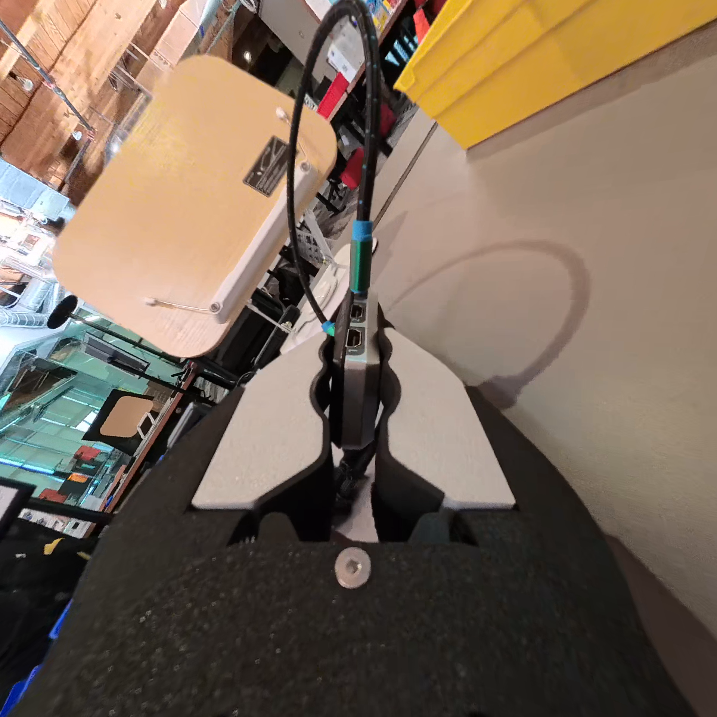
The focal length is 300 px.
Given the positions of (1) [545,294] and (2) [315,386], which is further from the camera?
(1) [545,294]

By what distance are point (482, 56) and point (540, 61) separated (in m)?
0.045

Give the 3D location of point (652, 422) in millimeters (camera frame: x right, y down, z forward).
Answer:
(107, 23, 110)

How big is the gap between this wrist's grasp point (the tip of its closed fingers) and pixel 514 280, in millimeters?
122

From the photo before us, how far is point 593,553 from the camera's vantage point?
5.4 cm

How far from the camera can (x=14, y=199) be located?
2763mm

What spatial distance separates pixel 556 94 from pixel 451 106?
0.314 feet

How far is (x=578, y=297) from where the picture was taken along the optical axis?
155 millimetres

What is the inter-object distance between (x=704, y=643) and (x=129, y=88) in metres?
6.623

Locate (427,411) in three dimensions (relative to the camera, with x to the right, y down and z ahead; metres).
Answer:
(0.020, 0.015, 0.085)

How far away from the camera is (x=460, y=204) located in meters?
0.300

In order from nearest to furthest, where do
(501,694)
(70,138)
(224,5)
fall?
(501,694) < (70,138) < (224,5)

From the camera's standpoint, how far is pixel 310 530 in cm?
17.4

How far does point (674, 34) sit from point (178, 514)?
0.344 metres

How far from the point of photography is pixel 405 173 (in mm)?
496

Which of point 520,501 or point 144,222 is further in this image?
point 144,222

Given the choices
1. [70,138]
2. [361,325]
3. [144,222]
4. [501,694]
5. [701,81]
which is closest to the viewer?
[501,694]

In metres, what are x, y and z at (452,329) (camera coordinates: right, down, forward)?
(0.068, -0.021, 0.218)

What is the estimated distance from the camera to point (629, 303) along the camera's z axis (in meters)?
0.135

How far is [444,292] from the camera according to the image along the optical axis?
0.812 ft

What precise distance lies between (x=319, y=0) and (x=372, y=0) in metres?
3.491

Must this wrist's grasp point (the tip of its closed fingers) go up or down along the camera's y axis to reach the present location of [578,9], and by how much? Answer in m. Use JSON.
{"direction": "up", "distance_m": 0.213}

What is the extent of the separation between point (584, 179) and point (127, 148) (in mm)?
485

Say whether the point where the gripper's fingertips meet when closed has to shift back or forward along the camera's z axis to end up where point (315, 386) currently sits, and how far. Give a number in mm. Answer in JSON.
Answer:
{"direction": "back", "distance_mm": 49}

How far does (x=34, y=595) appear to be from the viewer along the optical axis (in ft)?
2.302

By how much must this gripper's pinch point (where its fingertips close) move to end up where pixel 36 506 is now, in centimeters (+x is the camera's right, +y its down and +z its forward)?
(-72.7, 34.5, 53.7)

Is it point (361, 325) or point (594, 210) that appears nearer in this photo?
point (361, 325)
